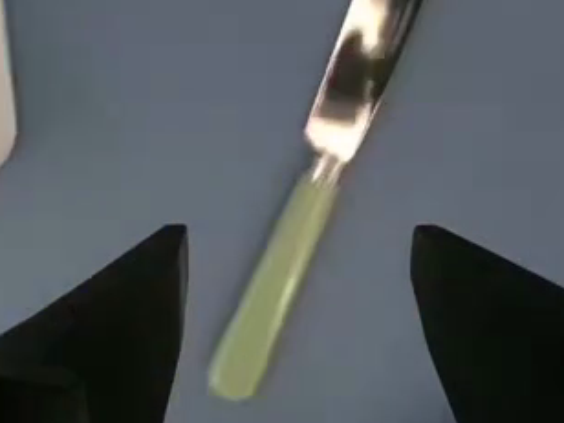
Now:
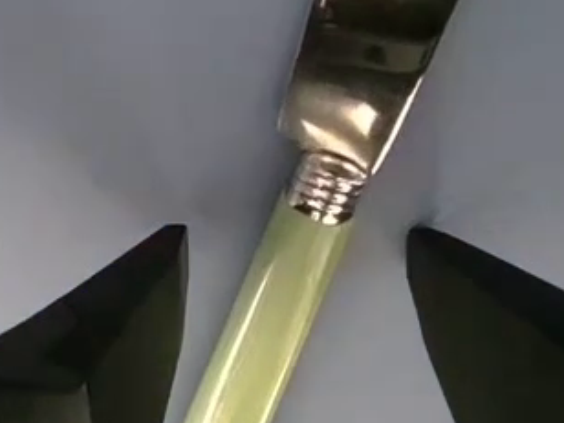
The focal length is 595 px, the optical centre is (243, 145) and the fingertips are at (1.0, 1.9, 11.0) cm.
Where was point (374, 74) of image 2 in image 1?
[355, 102]
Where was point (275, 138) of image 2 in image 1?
[301, 142]
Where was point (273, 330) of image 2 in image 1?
[282, 270]
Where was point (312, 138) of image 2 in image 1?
[318, 145]
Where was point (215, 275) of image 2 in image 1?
[251, 233]
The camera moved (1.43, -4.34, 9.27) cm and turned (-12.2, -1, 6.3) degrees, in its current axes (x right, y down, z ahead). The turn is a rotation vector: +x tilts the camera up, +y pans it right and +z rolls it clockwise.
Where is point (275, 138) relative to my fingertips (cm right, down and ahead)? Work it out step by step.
Same point in image 1: (301, 142)
Lens distortion: small
With the camera's turn undone = (301, 142) rotated by (12.2, 1, -6.3) degrees = (305, 6)
Parallax in y = 6 − 138 = -132 px
Pixels from centre = 6 − 145 = -139 px
Depth = (focal length × move down − pixels from centre × move ahead) / parallax = (595 × (-4.34) − (-139) × 9.27) / (-132) = (-2582.3 − (-1288.53)) / (-132) = -1293.77 / (-132) = 9.8 cm
Right of the camera = (x − centre x) × depth / focal length = (275 − 243) × 9.8 / 595 = 0.5 cm
Down from the camera = (y − centre y) × depth / focal length = (138 − 145) × 9.8 / 595 = -0.1 cm
From the fingertips = (right, down, depth) − fingertips = (0.5, -0.1, 9.8) − (1.0, 1.9, 11.0) = (-0.5, -2.0, -1.2) cm
Would the fingertips close on that exact spot? no
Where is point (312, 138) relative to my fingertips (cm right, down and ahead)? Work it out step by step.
Same point in image 1: (318, 145)
Lens distortion: small
With the camera's turn undone = (318, 145) rotated by (12.2, 1, -6.3) degrees = (323, 7)
Parallax in y = 7 − 138 = -131 px
Pixels from centre = 7 − 145 = -138 px
Depth = (focal length × move down − pixels from centre × move ahead) / parallax = (595 × (-4.34) − (-138) × 9.27) / (-131) = (-2582.3 − (-1279.26)) / (-131) = -1303.04 / (-131) = 9.9 cm
Right of the camera = (x − centre x) × depth / focal length = (312 − 243) × 9.9 / 595 = 1.1 cm
Down from the camera = (y − centre y) × depth / focal length = (138 − 145) × 9.9 / 595 = -0.1 cm
From the fingertips = (right, down, depth) − fingertips = (1.1, -0.1, 9.9) − (1.0, 1.9, 11.0) = (0.1, -2.0, -1.1) cm
Would the fingertips close on that exact spot? no
